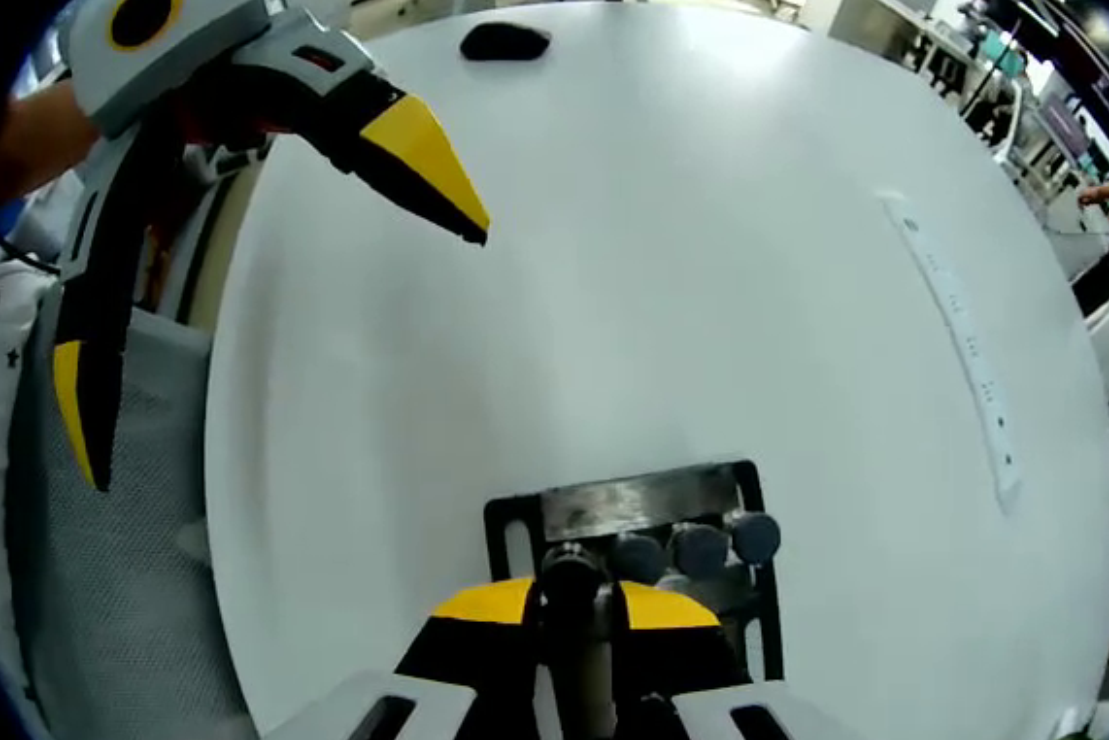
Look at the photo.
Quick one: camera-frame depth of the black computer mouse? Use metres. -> 0.312 metres.
